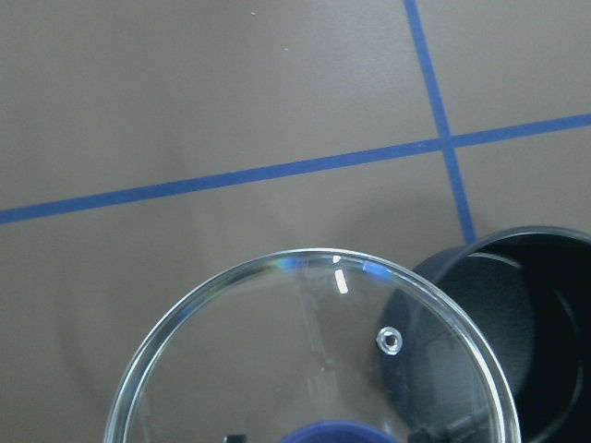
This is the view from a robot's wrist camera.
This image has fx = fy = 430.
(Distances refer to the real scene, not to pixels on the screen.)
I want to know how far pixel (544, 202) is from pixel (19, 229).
40.7 centimeters.

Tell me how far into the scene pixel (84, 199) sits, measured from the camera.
32.4 centimeters.

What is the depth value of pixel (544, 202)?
34.4 centimeters.

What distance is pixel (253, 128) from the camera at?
33.8 centimeters.

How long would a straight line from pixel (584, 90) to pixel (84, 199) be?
41.3 centimeters.

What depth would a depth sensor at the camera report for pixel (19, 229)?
31.9 centimeters.

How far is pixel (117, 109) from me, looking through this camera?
33.4 centimeters.

